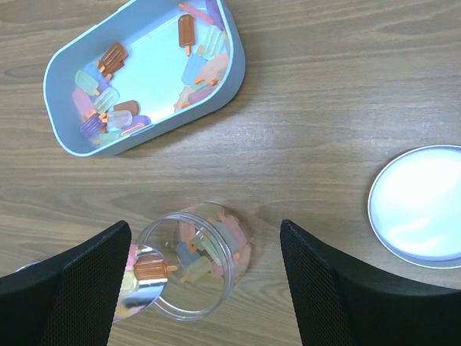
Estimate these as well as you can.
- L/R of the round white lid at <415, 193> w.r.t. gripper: right
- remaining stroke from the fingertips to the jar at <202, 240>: 2 inches
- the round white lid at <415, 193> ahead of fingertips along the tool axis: 2 inches
